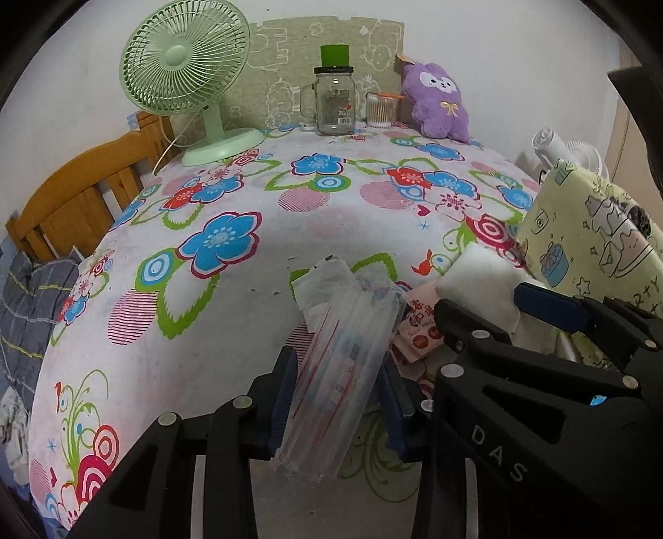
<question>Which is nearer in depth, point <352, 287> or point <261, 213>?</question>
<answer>point <352, 287></answer>
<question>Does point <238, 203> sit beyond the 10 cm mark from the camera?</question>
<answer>yes</answer>
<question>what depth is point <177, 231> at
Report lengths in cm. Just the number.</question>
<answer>23.3</answer>
